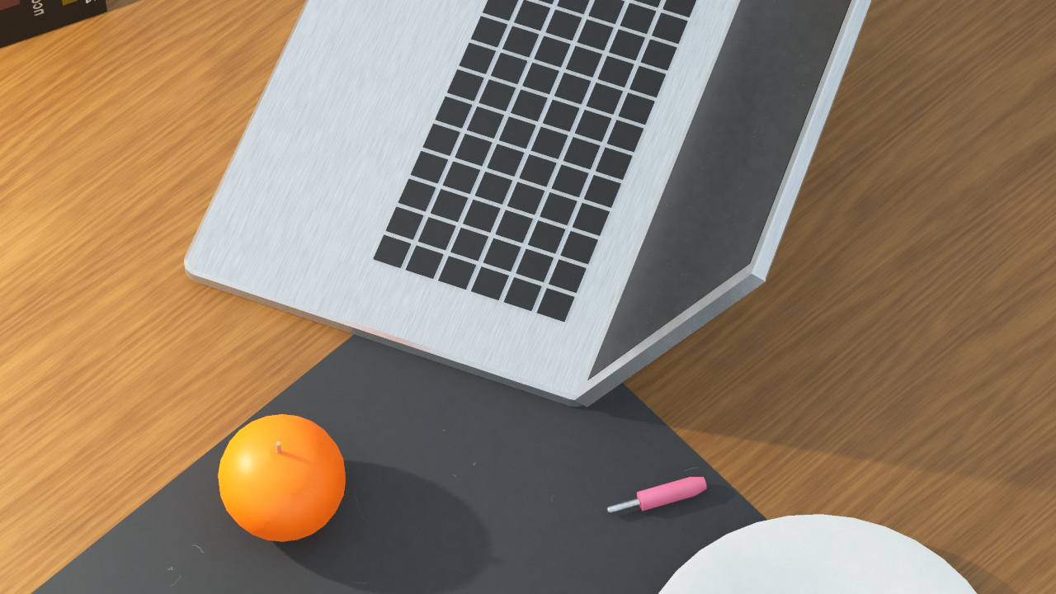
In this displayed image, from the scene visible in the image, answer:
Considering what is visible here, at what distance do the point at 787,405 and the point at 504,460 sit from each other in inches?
6.14

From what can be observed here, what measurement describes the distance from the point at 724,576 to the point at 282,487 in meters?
0.23

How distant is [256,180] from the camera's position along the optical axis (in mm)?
1923

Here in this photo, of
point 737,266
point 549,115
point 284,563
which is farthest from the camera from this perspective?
point 549,115

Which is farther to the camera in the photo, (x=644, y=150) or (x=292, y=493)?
(x=644, y=150)

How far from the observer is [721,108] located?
188.8 cm

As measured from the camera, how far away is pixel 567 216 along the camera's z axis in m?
1.91

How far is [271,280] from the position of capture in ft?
6.21

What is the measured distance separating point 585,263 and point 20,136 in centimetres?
32.7

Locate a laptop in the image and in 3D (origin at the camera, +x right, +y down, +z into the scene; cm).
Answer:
[526,175], at (-0.1, -6.7, 192.6)

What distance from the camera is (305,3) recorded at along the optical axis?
1.98m

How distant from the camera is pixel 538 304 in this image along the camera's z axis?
1.89m

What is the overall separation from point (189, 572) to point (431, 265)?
21.8 cm

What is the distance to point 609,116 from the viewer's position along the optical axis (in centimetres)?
194.6

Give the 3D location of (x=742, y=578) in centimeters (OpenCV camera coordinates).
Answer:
(11.1, 14.7, 181.4)

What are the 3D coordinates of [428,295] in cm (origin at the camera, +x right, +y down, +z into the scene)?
(-5.4, -0.1, 189.0)

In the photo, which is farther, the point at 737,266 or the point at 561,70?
the point at 561,70

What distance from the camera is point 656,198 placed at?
6.302 ft
